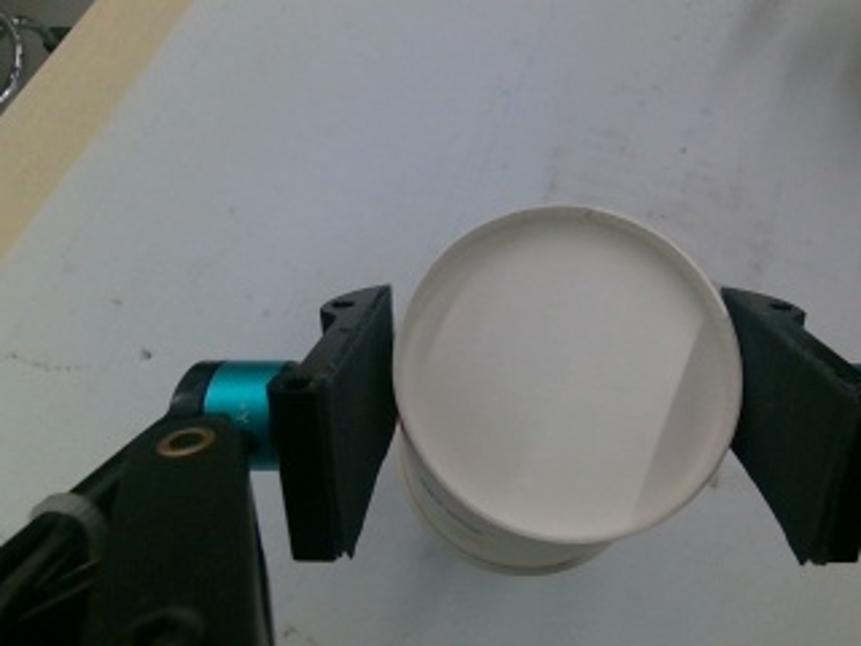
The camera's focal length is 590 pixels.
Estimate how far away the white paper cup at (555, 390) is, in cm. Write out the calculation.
Actual size ≈ 5.2 cm
Edge pixels: (396, 390), (738, 390)
Apparent size = 738 − 396 = 342 px
Distance from the camera = focal length × actual size ÷ apparent size = 590 × 5.2 ÷ 342 = 9.0 cm
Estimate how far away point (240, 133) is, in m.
0.321
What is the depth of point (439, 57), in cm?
34.3
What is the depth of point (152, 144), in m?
0.316
